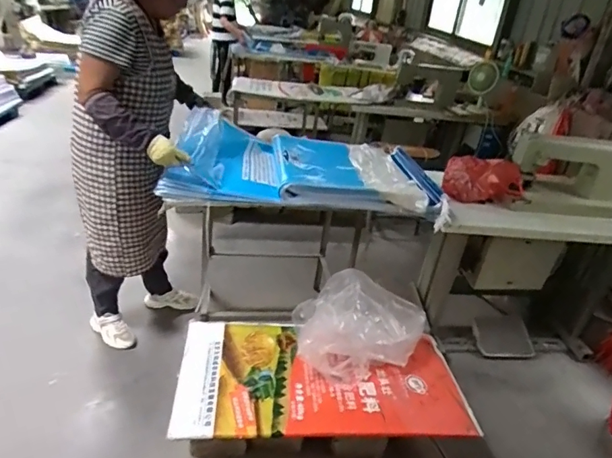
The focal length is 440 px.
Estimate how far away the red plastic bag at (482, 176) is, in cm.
184.8
